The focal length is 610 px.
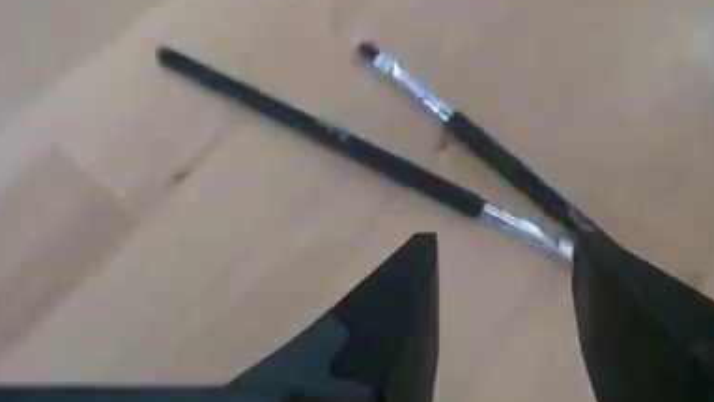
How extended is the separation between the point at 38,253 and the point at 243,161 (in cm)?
6.3

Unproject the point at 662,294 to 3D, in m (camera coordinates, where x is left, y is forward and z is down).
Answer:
(-0.039, 0.075, 0.012)

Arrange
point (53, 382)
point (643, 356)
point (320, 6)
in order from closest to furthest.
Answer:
1. point (643, 356)
2. point (53, 382)
3. point (320, 6)

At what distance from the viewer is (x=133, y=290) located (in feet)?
0.618

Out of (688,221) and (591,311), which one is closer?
(591,311)

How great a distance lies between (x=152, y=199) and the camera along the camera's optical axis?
0.196 m

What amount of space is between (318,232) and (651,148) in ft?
0.423

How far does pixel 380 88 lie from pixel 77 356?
0.402 feet

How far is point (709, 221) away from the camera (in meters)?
0.212

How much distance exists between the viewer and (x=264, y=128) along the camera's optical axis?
8.14 inches

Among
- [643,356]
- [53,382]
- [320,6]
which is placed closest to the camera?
[643,356]

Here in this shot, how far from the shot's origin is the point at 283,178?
0.664 feet

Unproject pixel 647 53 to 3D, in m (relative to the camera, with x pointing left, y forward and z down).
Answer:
(-0.119, 0.232, -0.060)

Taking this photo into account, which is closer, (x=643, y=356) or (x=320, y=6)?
(x=643, y=356)

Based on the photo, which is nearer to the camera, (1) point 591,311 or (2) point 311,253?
(1) point 591,311

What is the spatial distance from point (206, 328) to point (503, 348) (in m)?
0.090

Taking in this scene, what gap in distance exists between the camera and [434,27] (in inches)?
8.88

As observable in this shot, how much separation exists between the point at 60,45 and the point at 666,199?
216mm

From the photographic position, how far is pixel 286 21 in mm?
220

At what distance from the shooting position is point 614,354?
82 mm

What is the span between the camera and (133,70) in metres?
0.209

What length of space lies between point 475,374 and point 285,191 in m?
0.083

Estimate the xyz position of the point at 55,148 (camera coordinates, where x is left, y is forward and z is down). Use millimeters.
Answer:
(91, 199, -17)
